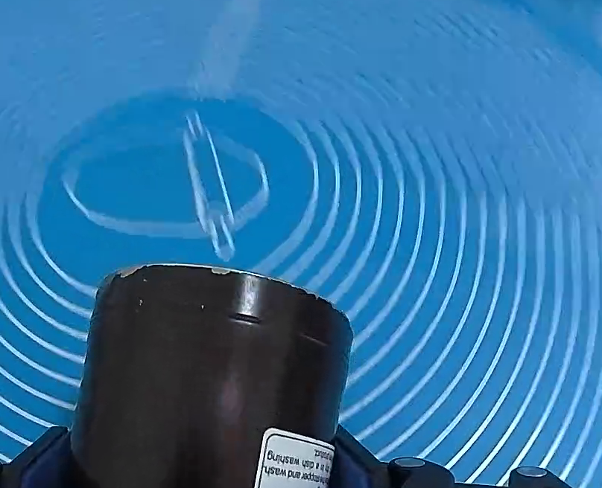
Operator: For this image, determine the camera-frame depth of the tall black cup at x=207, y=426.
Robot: About 9.6 cm
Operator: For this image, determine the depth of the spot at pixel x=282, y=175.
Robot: About 26.0 cm
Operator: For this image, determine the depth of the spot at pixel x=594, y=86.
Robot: About 31.9 cm
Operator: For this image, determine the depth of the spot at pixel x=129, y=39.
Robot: About 32.2 cm
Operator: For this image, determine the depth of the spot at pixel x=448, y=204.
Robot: About 25.5 cm
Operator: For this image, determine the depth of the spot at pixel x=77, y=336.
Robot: About 21.0 cm
